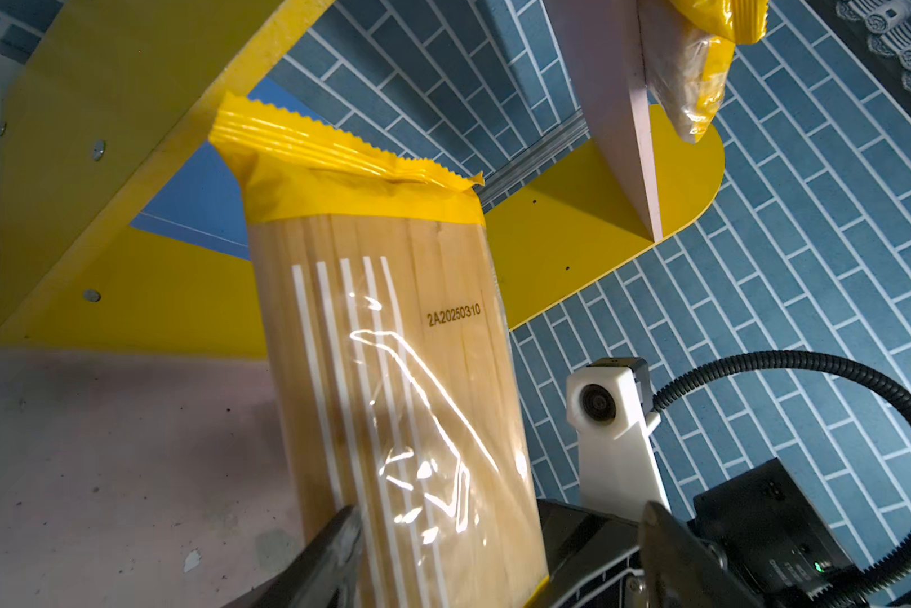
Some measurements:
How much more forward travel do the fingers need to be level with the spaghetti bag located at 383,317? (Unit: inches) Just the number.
1.3
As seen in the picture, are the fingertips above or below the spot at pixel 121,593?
above
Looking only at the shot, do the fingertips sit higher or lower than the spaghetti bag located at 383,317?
lower
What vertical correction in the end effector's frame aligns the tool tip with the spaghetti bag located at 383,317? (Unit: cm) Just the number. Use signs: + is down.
-3.6
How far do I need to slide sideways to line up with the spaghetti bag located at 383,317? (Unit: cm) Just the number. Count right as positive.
-3.1
